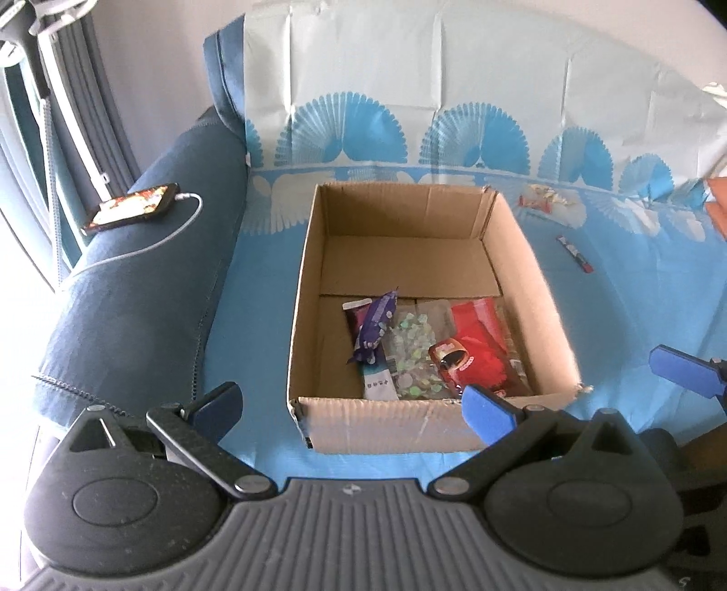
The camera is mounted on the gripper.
dist the red-and-white snack stick at (x=575, y=253) to the phone at (x=132, y=209):
77.4 cm
distance camera to the phone at (x=132, y=209):
39.5 cm
the red-and-white snack stick at (x=575, y=253) farther than point (x=118, y=429) by:
49.0 cm
the red snack bag at (x=477, y=341) camera range:
38.3 cm
